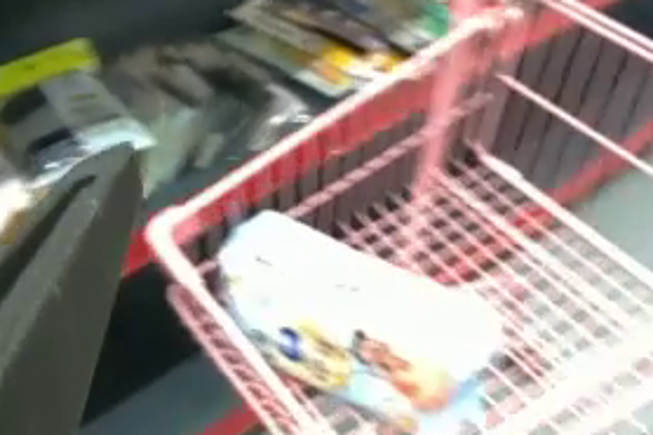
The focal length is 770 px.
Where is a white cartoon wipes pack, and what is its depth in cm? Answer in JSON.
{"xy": [377, 335], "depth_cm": 54.5}
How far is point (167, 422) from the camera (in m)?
1.17
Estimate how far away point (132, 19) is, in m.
1.09
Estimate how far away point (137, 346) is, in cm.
125.1
